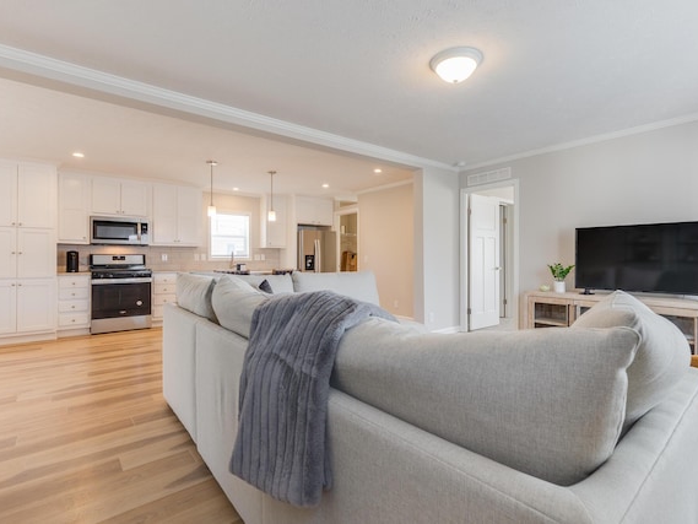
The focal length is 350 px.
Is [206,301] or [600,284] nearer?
[206,301]

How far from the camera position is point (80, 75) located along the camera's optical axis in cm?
239

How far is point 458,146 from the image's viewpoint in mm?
4040

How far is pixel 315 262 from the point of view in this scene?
23.7 feet

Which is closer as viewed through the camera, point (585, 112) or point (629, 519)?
point (629, 519)

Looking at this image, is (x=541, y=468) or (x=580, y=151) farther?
(x=580, y=151)

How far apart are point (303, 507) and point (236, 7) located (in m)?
2.20

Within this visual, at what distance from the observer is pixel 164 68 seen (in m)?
2.40

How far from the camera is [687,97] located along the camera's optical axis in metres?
2.77

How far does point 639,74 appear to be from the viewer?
2.41m

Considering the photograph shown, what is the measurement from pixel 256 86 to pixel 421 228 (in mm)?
2657

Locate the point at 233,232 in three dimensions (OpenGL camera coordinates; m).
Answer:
(-2.26, 0.58, -6.96)

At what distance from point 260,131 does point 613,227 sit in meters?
3.58

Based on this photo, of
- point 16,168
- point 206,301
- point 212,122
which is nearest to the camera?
point 206,301

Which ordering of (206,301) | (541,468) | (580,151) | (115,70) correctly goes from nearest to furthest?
1. (541,468)
2. (206,301)
3. (115,70)
4. (580,151)

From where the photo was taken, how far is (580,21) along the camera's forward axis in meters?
1.87

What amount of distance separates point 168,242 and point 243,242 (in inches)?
56.3

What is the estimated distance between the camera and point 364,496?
0.74 meters

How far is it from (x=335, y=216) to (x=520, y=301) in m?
4.41

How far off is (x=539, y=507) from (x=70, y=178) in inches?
258

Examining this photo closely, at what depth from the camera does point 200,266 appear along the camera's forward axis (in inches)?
258

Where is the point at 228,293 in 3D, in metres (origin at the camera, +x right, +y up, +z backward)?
(-0.57, -0.15, -1.70)

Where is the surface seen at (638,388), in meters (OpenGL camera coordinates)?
(0.55, -0.24, -0.65)
